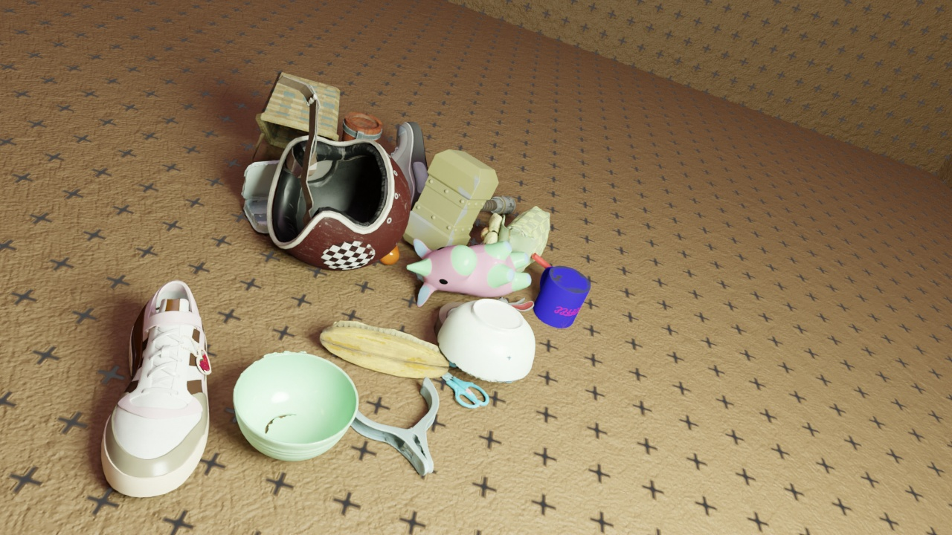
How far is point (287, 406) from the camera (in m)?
0.816
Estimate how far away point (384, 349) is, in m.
0.991
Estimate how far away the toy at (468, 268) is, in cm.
120.3
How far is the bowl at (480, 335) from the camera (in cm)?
104.1
